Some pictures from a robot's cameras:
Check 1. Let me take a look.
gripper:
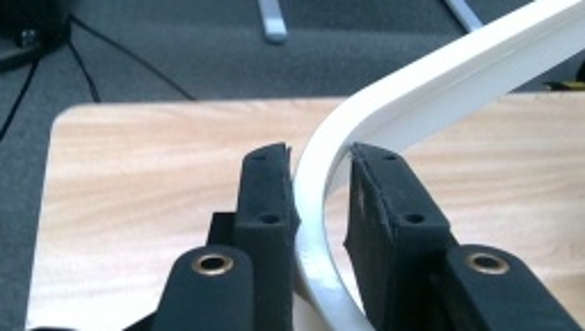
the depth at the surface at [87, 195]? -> 0.34 metres.
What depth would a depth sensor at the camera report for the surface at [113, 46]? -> 1.42 metres.
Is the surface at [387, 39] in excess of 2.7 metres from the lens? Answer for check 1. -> Nope.
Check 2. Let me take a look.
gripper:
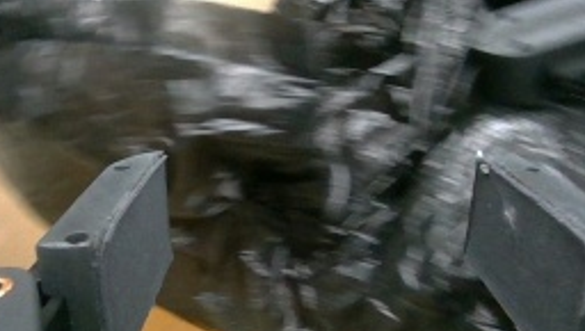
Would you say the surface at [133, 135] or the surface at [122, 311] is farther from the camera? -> The surface at [133, 135].
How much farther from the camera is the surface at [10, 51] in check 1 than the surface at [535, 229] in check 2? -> 1.21 metres.
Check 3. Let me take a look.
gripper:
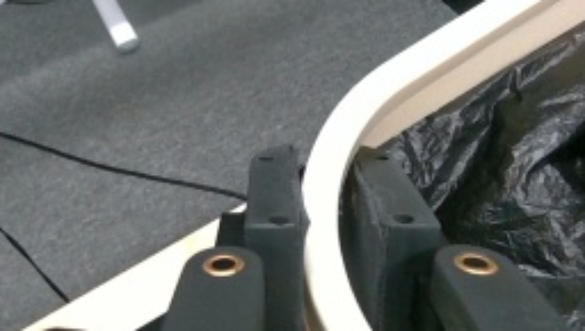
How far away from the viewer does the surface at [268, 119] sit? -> 1.27 metres.
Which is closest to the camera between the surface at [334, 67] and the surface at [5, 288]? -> The surface at [5, 288].
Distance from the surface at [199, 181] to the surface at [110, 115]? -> 0.34 metres.
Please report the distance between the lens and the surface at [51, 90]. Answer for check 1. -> 1.25 metres.
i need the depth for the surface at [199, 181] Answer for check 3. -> 1.19 metres.
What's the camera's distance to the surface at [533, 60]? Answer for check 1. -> 0.16 metres.
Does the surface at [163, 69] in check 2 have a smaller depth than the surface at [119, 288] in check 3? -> Yep.
